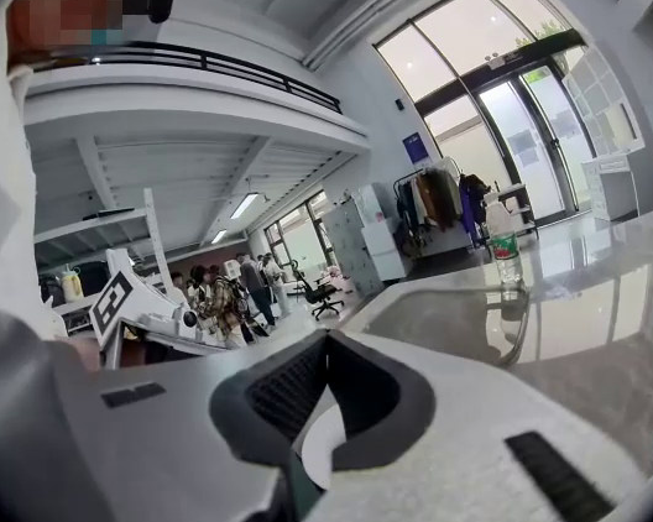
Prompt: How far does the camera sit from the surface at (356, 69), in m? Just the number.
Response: 2.54

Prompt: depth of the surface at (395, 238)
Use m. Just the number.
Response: 2.80

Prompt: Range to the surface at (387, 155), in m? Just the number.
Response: 2.84

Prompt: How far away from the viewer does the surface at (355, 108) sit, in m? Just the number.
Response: 2.88

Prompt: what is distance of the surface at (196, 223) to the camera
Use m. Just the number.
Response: 3.96

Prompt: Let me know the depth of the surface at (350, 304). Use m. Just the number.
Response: 3.47

